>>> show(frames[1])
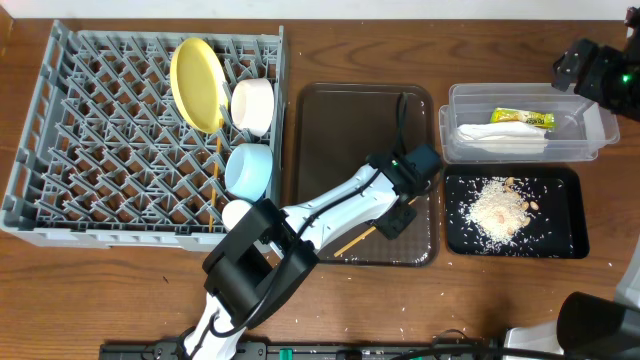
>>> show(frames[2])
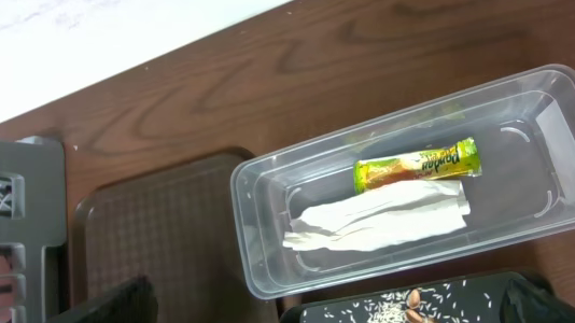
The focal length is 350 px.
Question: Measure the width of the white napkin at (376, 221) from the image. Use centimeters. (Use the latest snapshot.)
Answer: Around 6.2 centimetres, I'd say.

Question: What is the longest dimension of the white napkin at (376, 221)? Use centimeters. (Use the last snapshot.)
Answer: That's around 19.4 centimetres.

